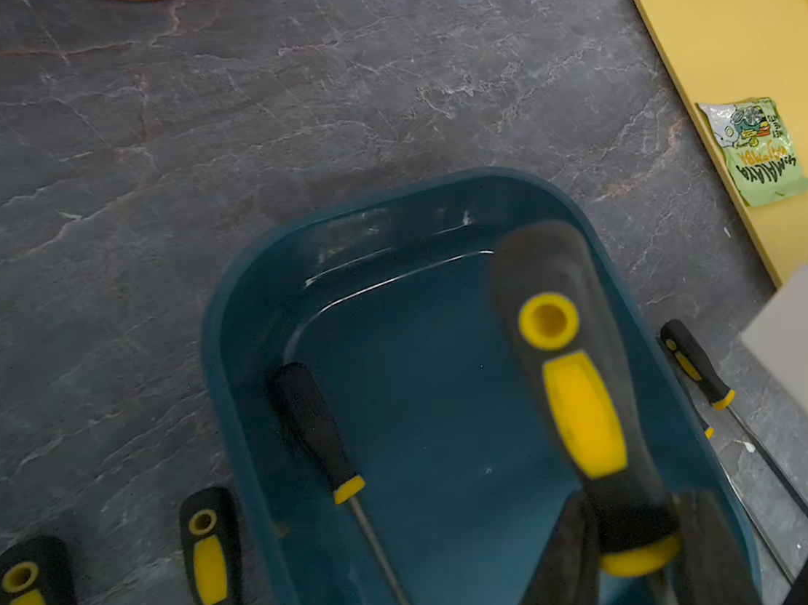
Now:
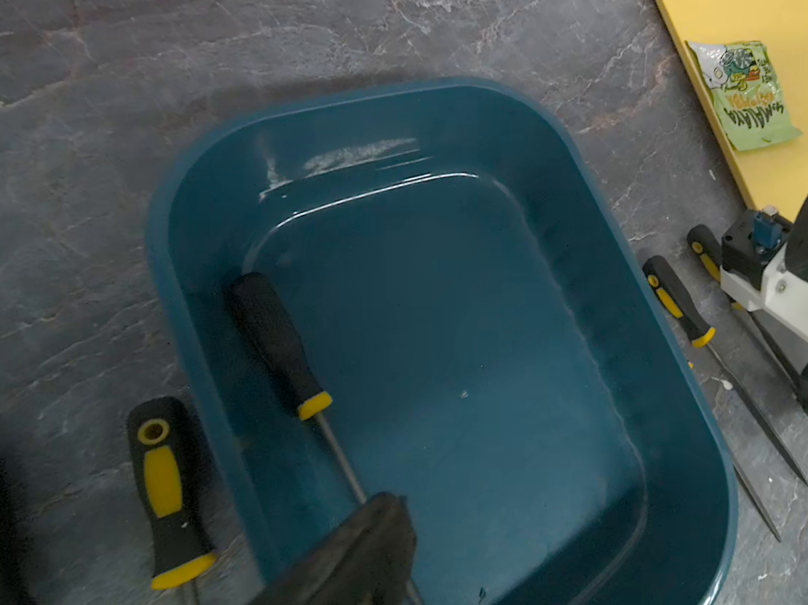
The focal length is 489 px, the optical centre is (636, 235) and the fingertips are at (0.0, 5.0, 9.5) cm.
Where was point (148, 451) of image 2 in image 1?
[198, 542]
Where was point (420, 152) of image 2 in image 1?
[446, 234]
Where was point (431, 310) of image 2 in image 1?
[457, 387]
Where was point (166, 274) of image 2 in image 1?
[217, 373]
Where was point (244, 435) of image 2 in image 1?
[282, 522]
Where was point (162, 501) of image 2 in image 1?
[209, 590]
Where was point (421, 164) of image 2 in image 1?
[447, 245]
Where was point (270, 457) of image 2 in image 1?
[306, 543]
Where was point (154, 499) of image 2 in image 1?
[202, 589]
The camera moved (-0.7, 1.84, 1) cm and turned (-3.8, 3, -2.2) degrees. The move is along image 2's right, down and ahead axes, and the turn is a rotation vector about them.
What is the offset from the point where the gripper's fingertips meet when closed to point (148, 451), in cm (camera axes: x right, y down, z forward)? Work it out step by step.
Same point in image 1: (198, 542)
Lens distortion: small, but non-square pixels can throw off triangulation
Estimated depth ~ 17.5 cm
Right of the camera ~ -17.5 cm
Down from the camera ~ 7.3 cm
Offset = (right, down, depth) - fingertips = (-17.5, 7.3, 17.5) - (0.0, 5.0, 9.5) = (-17.5, 2.3, 8.0) cm
Between the fingers? no
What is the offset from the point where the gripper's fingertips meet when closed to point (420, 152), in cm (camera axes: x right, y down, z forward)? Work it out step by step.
Same point in image 1: (446, 234)
Lens distortion: small, but non-square pixels can throw off triangulation
Estimated depth ~ 25.2 cm
Right of the camera ~ -11.1 cm
Down from the camera ~ -4.0 cm
Offset = (right, down, depth) - fingertips = (-11.1, -4.0, 25.2) - (0.0, 5.0, 9.5) = (-11.1, -9.0, 15.7) cm
Between the fingers? no
